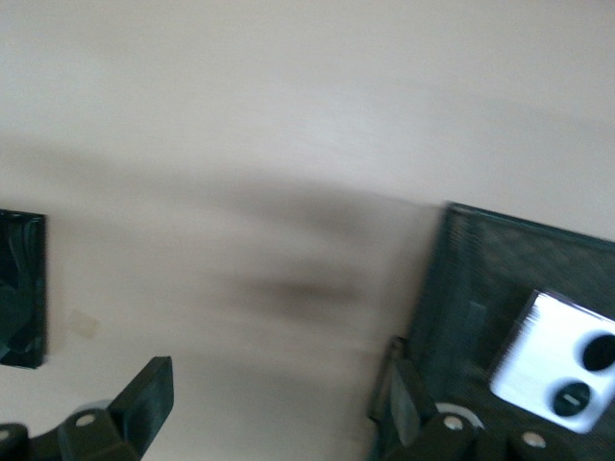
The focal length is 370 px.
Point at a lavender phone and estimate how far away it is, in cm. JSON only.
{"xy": [555, 370], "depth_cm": 26.2}
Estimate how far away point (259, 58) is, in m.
0.319
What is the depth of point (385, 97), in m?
0.317
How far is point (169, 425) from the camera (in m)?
0.387
